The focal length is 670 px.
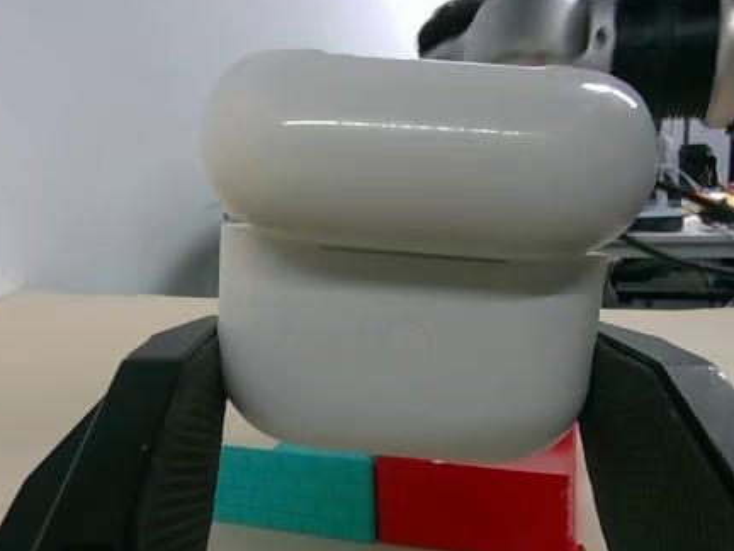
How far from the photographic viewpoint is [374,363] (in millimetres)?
83

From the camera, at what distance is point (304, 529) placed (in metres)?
0.273

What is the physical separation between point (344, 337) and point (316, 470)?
0.190 meters

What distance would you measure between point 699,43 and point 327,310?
9.74 inches

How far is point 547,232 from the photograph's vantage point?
0.240 ft

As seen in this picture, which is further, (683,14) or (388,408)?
(683,14)

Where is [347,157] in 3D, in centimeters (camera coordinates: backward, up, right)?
(-7.2, 1.3, -0.2)

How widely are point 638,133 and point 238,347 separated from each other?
55 millimetres

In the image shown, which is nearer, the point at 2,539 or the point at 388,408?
the point at 2,539

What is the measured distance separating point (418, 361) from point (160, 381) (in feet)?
0.102

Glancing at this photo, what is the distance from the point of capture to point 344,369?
84mm

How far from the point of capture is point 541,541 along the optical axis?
0.775ft

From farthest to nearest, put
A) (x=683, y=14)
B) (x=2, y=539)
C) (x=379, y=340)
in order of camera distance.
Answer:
(x=683, y=14) → (x=379, y=340) → (x=2, y=539)

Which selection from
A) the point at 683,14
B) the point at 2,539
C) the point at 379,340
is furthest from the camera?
the point at 683,14

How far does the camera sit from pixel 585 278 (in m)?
0.083

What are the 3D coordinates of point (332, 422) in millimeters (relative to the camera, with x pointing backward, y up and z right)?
(-86, -19, -5)

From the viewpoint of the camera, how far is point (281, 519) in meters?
0.275

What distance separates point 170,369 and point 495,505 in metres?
0.190

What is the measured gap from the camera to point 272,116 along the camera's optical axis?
2.87 inches

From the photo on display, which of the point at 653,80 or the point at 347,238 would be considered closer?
the point at 347,238

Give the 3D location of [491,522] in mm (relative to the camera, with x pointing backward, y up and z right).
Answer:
(-240, -91, 45)

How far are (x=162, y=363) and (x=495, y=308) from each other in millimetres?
40

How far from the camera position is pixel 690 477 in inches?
2.54
